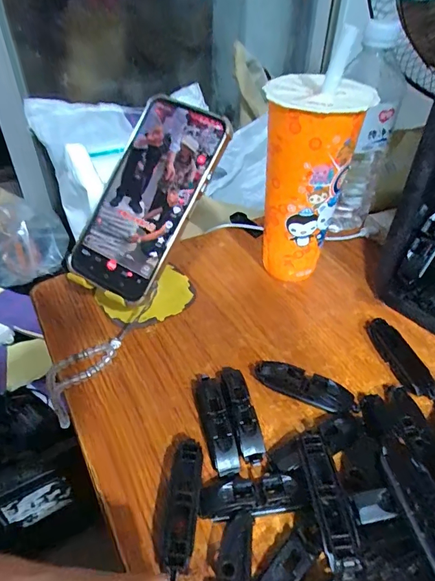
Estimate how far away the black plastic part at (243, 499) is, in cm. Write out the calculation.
Edges: (198, 504), (299, 492)
True size across the line of sight: about 6.4 cm
Size in the image = sqrt((299 - 198)^2 + (504 - 492)^2) = 102 px
Focal length: about 410 px
Depth = focal length * true size / size in the image = 410 * 6.4 / 102 = 25.7 cm
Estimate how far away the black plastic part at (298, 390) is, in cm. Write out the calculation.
Edges: (253, 366), (357, 407)
True size across the line of sight: about 8.9 cm
Size in the image = sqrt((357 - 253)^2 + (407 - 366)^2) = 112 px
Depth = focal length * true size / size in the image = 410 * 8.9 / 112 = 32.6 cm
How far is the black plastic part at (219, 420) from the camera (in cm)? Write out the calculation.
Edges: (201, 375), (229, 475)
True size across the line of sight: about 7.6 cm
Size in the image = sqrt((229 - 201)^2 + (475 - 375)^2) = 104 px
Depth = focal length * true size / size in the image = 410 * 7.6 / 104 = 30.0 cm
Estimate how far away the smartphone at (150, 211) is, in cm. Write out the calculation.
Edges: (194, 106), (102, 289)
True size across the line of sight: about 17.2 cm
Size in the image = sqrt((194 - 102)^2 + (289 - 106)^2) = 205 px
Depth = focal length * true size / size in the image = 410 * 17.2 / 205 = 34.4 cm
